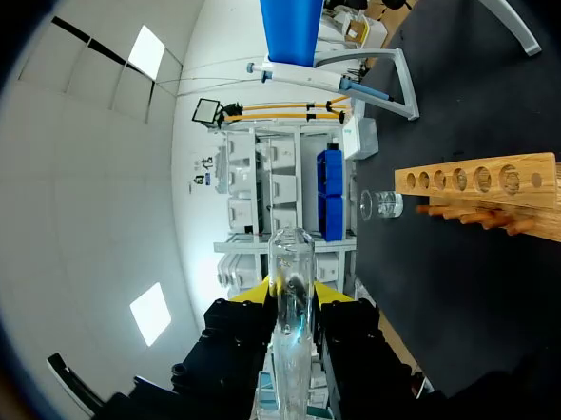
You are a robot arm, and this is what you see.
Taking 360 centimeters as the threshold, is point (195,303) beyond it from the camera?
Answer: No.
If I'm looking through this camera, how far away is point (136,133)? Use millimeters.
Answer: Roughly 1658 millimeters from the viewpoint.
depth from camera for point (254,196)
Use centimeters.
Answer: The depth is 184.2 centimeters.
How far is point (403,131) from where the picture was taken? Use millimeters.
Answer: Estimated at 340 millimeters.
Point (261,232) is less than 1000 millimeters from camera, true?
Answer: No.
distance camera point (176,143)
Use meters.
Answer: Looks like 2.396 meters.
